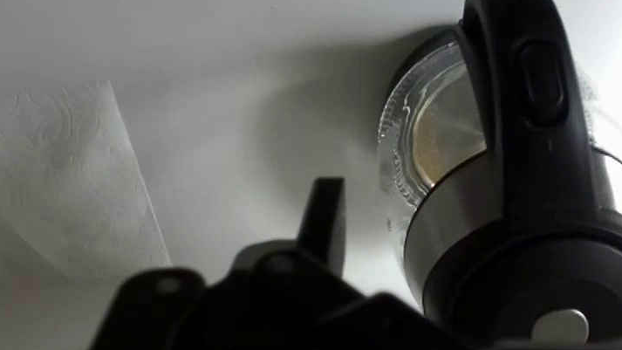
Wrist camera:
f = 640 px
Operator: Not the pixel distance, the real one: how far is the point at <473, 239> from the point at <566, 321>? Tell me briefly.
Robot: 2.1 inches
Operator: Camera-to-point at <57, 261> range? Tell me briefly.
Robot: 22.4 inches.
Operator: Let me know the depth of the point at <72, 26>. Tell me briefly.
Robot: Somewhere near 18.7 inches.
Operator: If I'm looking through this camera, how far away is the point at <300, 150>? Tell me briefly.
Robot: Estimated at 20.2 inches.
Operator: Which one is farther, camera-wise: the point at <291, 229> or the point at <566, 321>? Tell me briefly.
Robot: Looks like the point at <291, 229>.
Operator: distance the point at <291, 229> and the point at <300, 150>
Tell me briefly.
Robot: 3.1 inches
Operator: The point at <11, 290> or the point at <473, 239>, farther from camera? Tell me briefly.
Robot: Probably the point at <11, 290>.
